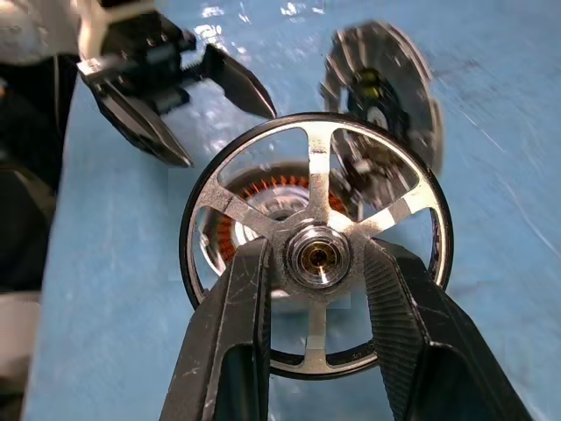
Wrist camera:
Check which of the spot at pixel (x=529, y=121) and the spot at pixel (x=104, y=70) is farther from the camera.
the spot at pixel (x=529, y=121)
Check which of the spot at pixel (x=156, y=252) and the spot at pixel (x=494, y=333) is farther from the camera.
the spot at pixel (x=156, y=252)
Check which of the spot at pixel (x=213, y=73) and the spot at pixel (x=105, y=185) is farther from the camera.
the spot at pixel (x=105, y=185)
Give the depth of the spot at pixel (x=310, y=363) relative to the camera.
approx. 102 mm
